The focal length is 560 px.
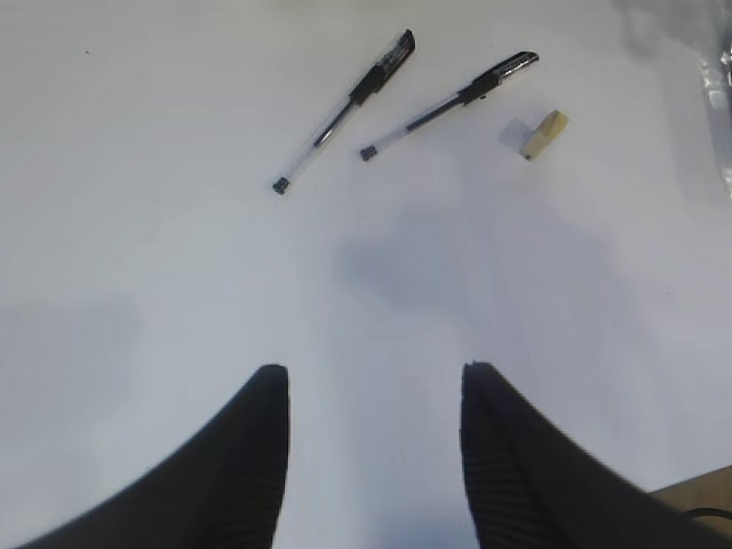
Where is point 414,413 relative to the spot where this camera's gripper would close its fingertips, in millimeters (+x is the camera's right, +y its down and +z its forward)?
(26, 63, 219)

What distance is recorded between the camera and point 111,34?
375mm

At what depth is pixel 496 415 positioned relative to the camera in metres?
0.094

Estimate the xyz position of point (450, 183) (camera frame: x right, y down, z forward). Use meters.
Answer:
(0.056, -0.049, 0.380)

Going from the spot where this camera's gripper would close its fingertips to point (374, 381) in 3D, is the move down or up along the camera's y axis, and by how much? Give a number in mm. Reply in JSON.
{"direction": "down", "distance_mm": 45}

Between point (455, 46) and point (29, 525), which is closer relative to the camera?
point (29, 525)

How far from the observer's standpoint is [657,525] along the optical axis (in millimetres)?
65

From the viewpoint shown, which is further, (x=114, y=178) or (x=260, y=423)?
(x=114, y=178)

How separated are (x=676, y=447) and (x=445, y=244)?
0.191 m

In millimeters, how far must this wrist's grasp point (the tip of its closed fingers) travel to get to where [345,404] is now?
223

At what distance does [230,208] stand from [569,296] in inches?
8.92

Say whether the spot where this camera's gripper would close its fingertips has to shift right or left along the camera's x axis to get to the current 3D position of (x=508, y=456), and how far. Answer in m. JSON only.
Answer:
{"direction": "right", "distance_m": 0.019}

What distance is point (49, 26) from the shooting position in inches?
14.59

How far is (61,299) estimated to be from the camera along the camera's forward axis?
0.329 meters

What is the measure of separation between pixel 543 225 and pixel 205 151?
0.229 m

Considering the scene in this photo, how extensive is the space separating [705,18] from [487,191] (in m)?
0.241

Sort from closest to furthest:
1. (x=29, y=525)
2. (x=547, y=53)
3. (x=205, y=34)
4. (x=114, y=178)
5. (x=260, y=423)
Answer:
(x=260, y=423) < (x=29, y=525) < (x=114, y=178) < (x=205, y=34) < (x=547, y=53)

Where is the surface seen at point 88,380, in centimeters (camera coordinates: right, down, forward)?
(-15.7, 7.0, 32.0)

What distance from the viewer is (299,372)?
0.336 metres

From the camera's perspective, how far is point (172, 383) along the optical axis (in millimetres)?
325

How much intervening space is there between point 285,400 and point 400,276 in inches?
9.97

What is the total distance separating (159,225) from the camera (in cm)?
34.7

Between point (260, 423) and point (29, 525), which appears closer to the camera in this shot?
point (260, 423)

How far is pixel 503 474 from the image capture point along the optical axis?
0.090 meters

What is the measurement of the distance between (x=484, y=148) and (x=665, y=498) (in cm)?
24.9

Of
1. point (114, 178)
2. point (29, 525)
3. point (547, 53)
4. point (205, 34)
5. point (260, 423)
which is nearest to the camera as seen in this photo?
point (260, 423)

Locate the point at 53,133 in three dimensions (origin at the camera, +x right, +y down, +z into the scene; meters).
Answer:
(-0.195, -0.076, 0.353)
